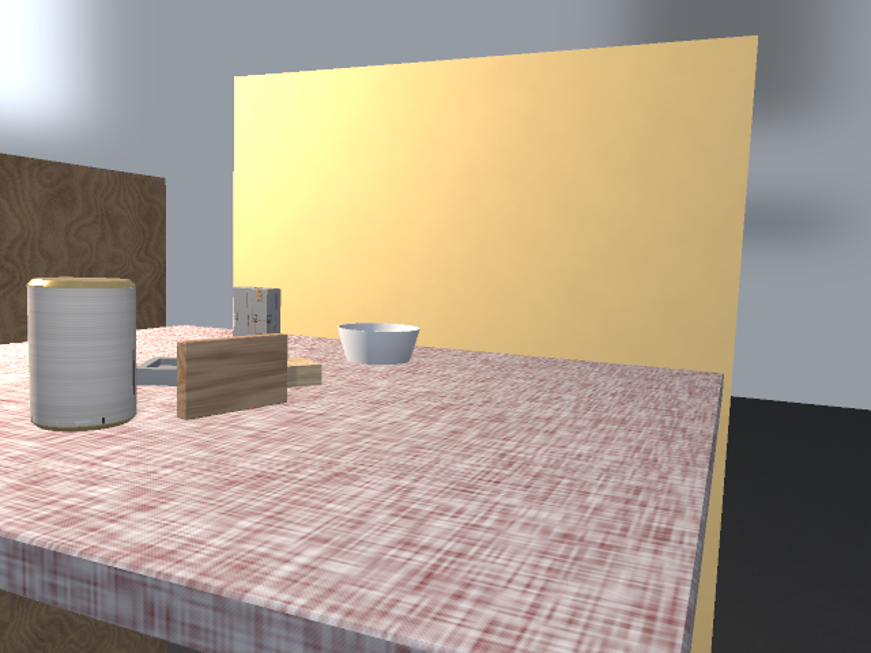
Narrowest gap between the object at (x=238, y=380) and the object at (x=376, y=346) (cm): 22.5
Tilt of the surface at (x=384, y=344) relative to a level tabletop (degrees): 74
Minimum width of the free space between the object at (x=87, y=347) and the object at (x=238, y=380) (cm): 3.0
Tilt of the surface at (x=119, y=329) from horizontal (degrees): 90
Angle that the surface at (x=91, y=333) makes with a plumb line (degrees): 0
